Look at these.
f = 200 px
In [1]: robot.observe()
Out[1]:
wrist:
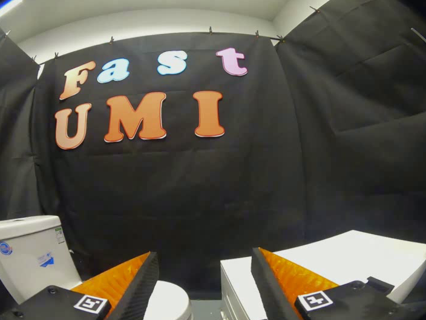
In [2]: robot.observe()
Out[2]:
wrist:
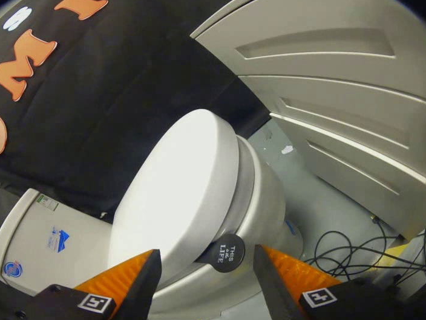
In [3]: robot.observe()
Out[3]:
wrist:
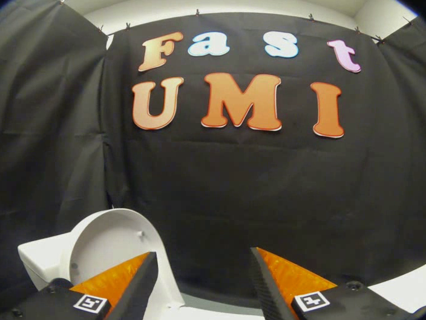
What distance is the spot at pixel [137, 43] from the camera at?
121.4 cm.
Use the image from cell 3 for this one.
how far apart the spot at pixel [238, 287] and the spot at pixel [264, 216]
About 63.7 cm.
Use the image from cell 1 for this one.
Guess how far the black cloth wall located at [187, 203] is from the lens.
The camera is 115.2 cm from the black cloth wall located at [187, 203].
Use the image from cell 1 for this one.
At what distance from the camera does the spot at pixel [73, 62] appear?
Approximately 119.3 cm.
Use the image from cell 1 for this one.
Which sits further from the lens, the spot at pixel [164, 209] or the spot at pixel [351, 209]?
It's the spot at pixel [164, 209].
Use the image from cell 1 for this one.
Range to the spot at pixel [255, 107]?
I'd say 122.5 cm.
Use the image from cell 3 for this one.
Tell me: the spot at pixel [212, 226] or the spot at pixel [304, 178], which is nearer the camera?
It looks like the spot at pixel [304, 178] is nearer.
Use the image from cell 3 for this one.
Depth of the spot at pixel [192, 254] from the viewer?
111.3 cm or so.
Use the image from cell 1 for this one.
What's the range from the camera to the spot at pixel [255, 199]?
Somewhere near 115.8 cm.
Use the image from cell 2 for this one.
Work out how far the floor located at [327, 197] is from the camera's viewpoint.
Roughly 53.8 cm from the viewpoint.
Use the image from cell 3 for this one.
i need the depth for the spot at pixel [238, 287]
About 102.1 cm from the camera.
